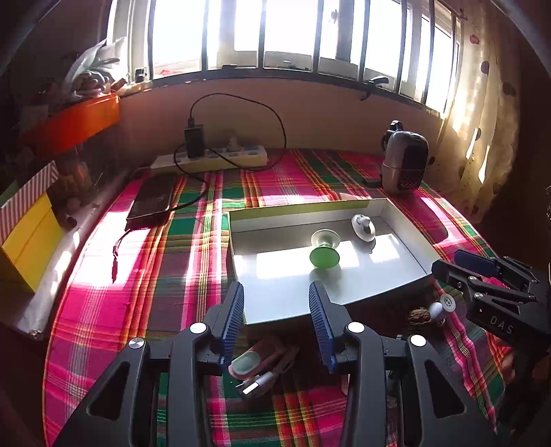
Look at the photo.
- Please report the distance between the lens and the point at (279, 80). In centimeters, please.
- 42.3 cm
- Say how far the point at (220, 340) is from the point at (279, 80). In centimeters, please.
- 54.5 cm
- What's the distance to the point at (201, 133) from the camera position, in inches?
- 15.3 in
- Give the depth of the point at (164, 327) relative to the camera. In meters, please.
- 0.167 m
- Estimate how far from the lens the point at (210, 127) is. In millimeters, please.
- 468 mm
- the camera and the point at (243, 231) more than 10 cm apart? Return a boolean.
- true
